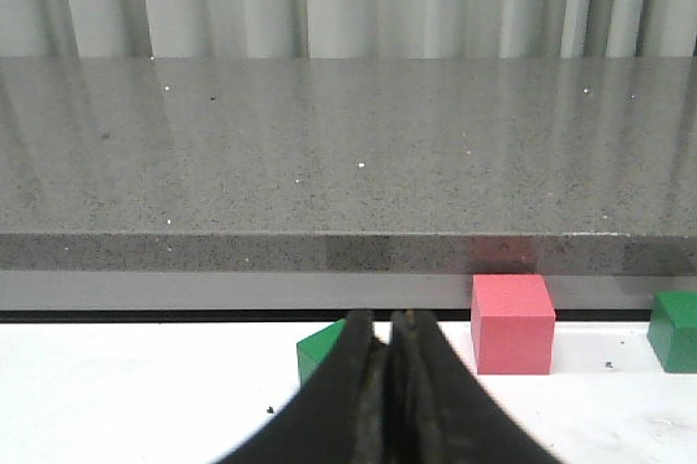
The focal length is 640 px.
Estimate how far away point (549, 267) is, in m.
0.563
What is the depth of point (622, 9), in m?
1.064
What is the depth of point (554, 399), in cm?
50.3
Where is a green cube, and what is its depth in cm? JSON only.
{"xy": [692, 330], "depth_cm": 50.8}
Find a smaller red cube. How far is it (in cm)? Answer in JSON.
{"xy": [514, 312], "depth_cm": 50.3}
